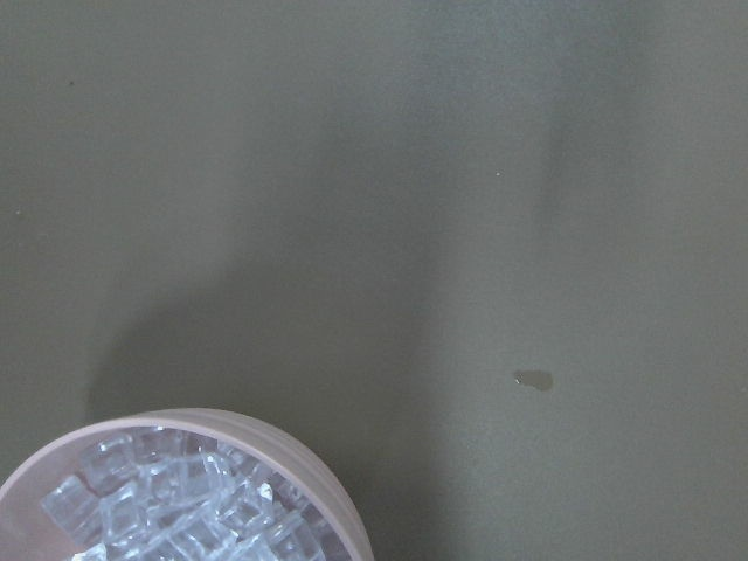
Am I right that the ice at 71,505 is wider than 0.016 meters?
Yes.

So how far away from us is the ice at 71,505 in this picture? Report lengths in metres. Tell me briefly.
It's about 0.285 meters away.

